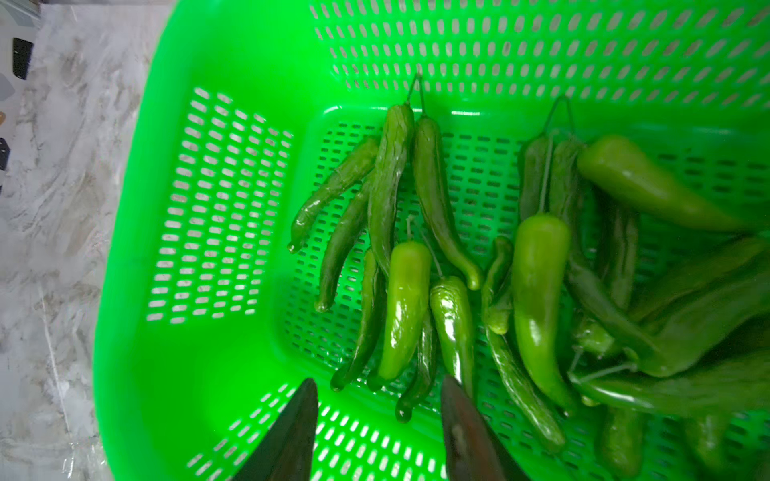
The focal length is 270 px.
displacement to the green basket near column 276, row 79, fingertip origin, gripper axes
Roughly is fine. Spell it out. left by three inches, then up by four inches, then forward by five inches
